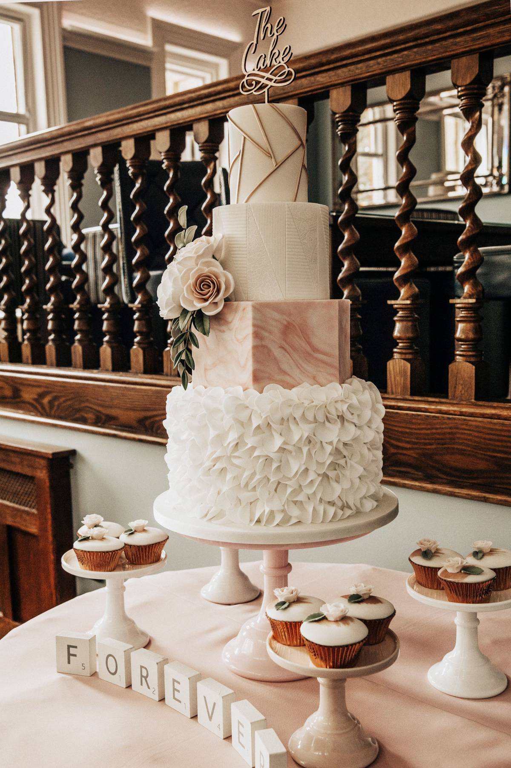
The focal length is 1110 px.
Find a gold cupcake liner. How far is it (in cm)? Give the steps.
Pixel: (334, 654)
Edge pixels: (308, 654), (358, 653)
Size in the image = √((358 − 308)² + (654 − 653)²) = 50 px
Actual size ≈ 5.2 cm
Depth = focal length × actual size / size in the image = 1110 × 5.2 / 50 = 115.4 cm
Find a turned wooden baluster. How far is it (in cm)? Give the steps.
Pixel: (467, 277)
Edge pixels: (467, 397), (473, 56)
Size in the image = √((473 − 467)² + (397 − 56)²) = 341 px
Actual size ≈ 54.0 cm
Depth = focal length × actual size / size in the image = 1110 × 54.0 / 341 = 175.8 cm
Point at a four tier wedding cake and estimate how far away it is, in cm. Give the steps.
Pixel: (270, 352)
Edge pixels: (261, 104), (276, 524)
Size in the image = √((276 − 261)² + (524 − 104)²) = 420 px
Actual size ≈ 52.5 cm
Depth = focal length × actual size / size in the image = 1110 × 52.5 / 420 = 138.8 cm
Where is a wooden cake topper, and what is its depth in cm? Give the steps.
Pixel: (267, 61)
Edge pixels: (265, 100), (271, 6)
Size in the image = √((271 − 265)² + (100 − 6)²) = 94 px
Actual size ≈ 12.3 cm
Depth = focal length × actual size / size in the image = 1110 × 12.3 / 94 = 145.2 cm
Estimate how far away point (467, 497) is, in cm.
173.4
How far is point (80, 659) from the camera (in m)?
1.387
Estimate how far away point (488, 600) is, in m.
1.295
